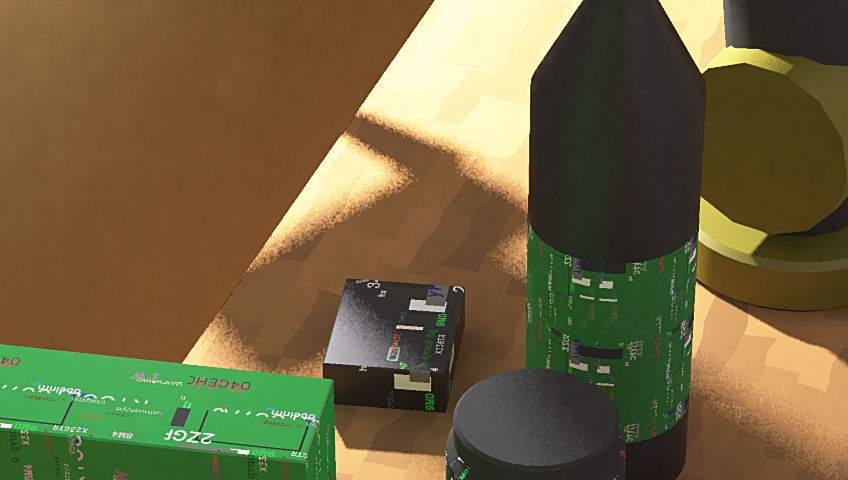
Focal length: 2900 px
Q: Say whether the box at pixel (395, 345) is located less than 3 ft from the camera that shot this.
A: Nope.
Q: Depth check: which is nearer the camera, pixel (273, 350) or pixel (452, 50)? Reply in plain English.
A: It looks like pixel (273, 350) is nearer.
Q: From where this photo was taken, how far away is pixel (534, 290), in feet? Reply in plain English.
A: Somewhere near 5 ft.
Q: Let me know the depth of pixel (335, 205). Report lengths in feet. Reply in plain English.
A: The camera is 6 ft from pixel (335, 205).
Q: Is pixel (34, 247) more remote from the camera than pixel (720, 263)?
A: Yep.
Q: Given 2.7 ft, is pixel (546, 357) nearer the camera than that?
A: Nope.
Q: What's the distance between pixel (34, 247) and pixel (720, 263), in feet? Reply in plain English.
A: Around 2 ft, point to point.
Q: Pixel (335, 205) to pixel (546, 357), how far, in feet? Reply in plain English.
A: approx 1 ft
